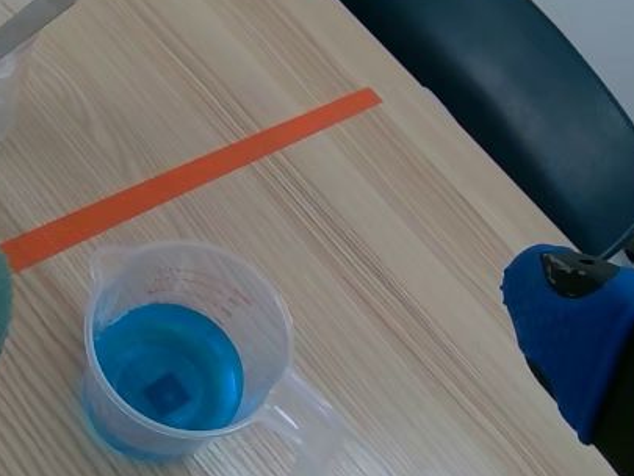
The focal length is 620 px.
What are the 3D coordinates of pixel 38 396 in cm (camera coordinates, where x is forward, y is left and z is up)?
(31.1, 14.3, -8.2)

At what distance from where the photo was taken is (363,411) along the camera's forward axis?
388 mm

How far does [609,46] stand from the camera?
53.94 inches

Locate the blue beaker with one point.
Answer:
(262, 309)

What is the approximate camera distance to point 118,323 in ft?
1.022

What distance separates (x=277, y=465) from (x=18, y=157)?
245 mm

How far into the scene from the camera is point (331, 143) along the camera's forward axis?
0.508 m

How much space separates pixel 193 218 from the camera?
0.411 m

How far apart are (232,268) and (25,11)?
0.178 metres

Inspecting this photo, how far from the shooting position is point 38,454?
0.974 ft

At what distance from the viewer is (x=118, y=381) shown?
12.63 inches

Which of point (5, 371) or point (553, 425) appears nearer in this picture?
point (5, 371)

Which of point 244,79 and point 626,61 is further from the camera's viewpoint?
point 626,61

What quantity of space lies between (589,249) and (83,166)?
1.514ft

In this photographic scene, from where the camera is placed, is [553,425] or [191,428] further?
[553,425]

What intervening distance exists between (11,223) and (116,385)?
0.386ft

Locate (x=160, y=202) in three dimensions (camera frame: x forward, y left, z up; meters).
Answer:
(0.405, 0.103, 0.023)

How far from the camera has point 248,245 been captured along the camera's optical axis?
418 mm
